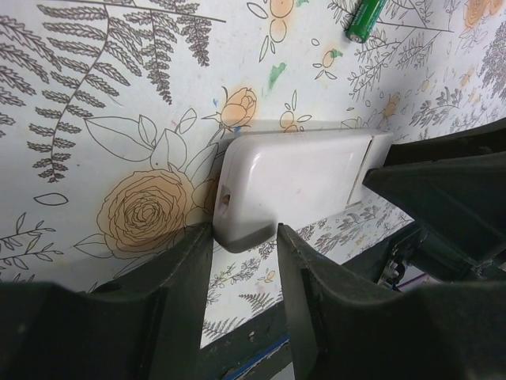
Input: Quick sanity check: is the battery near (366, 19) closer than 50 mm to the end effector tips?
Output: no
